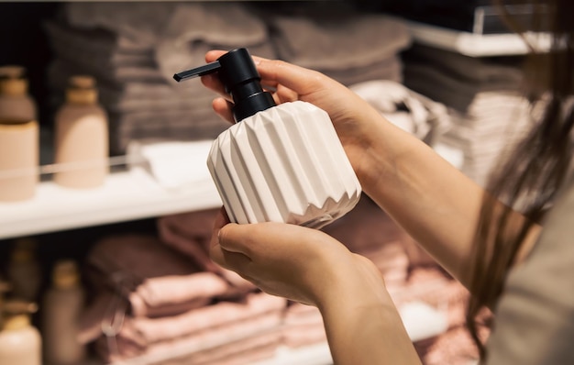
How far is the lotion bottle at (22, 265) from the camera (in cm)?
109.2
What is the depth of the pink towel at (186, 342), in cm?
110.2
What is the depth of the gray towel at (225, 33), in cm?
105.4
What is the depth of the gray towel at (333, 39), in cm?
119.8
